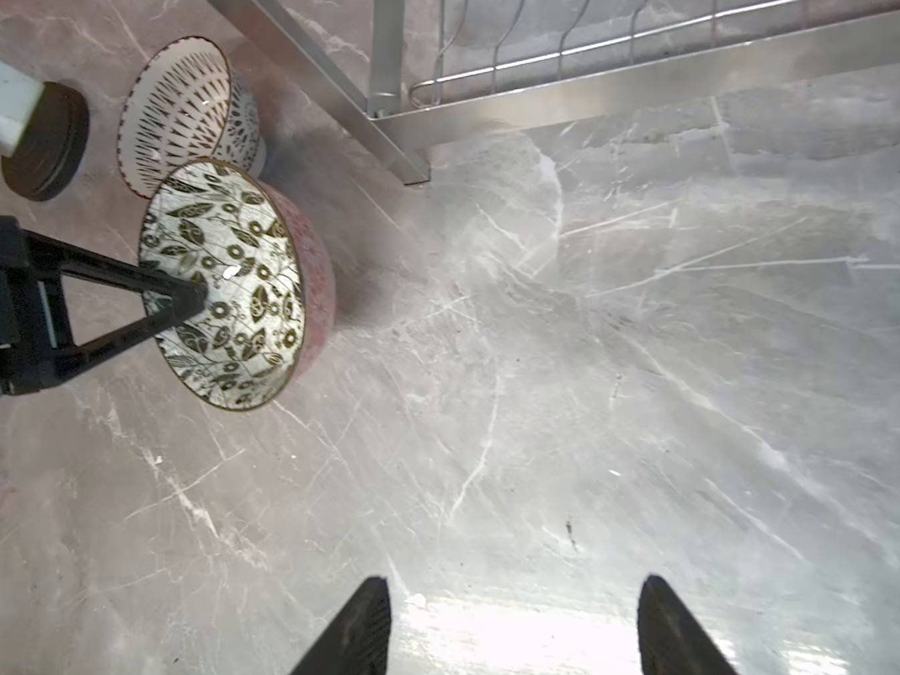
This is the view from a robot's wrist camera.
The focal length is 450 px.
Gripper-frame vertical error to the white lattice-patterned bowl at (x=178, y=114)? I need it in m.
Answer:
It's 0.083m up.
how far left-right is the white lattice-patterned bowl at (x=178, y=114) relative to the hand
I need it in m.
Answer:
About 0.267m to the left, I think.
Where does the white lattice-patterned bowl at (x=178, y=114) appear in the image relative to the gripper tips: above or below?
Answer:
The white lattice-patterned bowl at (x=178, y=114) appears above the gripper tips in the image.
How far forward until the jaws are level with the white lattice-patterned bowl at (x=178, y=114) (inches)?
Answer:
Close to 12.8in.
